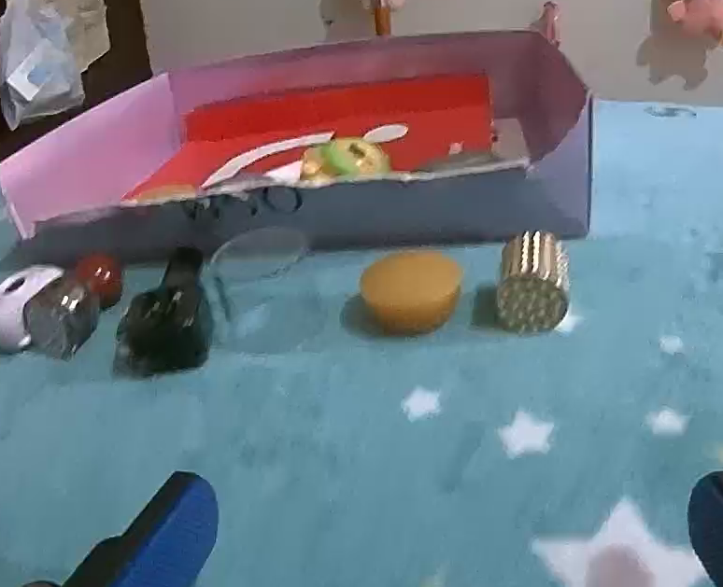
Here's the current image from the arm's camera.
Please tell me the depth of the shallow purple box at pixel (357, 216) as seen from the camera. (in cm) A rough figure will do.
Estimated at 25 cm.

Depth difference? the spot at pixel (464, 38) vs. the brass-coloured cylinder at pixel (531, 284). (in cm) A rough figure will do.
Looks like 21 cm.

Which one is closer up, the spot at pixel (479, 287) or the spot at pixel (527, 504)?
The spot at pixel (527, 504), it seems.

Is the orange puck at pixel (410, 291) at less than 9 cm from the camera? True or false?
false

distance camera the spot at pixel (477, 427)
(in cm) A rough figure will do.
Depth: 16 cm.

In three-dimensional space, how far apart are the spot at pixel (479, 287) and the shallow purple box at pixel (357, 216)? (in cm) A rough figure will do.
approx 6 cm

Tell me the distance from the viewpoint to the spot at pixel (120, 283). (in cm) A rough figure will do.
Somewhere near 26 cm.

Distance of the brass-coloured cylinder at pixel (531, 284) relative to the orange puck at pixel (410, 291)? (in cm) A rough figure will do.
4 cm or so.

